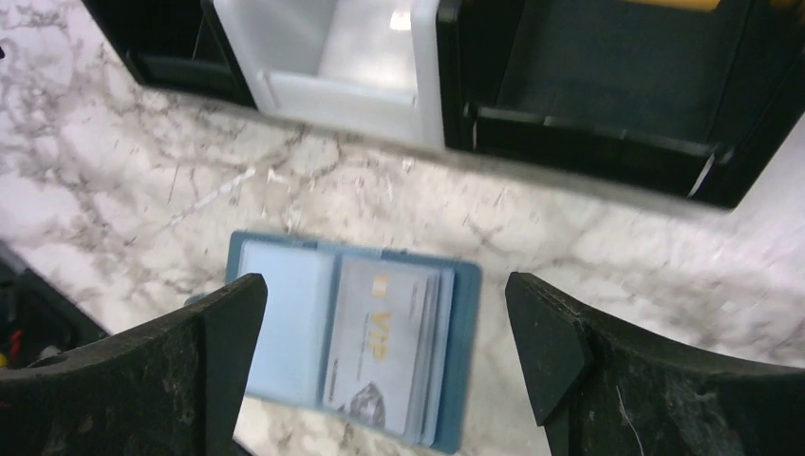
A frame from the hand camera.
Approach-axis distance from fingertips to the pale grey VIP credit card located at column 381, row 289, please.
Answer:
Approximately 0.040 metres.
